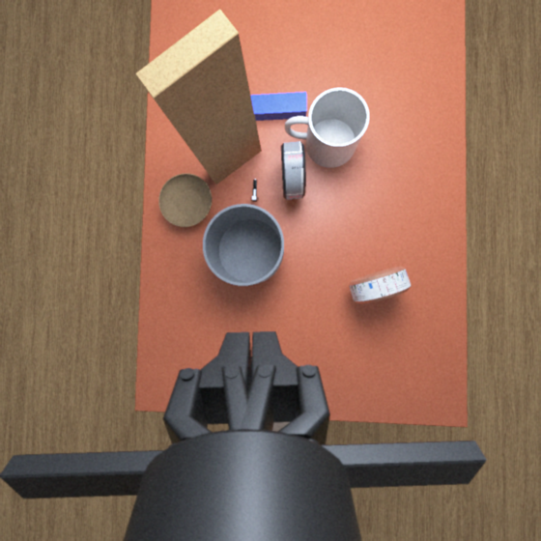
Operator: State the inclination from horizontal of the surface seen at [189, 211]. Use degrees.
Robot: About 2 degrees.
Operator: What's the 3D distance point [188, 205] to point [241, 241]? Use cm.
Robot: About 11.2 cm.
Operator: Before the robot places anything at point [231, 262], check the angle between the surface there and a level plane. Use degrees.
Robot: About 0 degrees.
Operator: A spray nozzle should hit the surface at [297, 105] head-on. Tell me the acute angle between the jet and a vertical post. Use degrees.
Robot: About 0 degrees.
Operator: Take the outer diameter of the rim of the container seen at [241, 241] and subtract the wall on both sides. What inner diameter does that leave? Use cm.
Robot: About 11.1 cm.
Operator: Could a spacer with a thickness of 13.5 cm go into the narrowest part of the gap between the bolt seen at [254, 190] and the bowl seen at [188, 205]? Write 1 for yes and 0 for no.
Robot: 0
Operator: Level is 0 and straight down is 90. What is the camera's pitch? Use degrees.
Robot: About 86 degrees.
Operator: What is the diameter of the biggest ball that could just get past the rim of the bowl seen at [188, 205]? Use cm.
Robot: About 8.8 cm.
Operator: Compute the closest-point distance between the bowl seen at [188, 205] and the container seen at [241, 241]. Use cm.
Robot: About 3.3 cm.
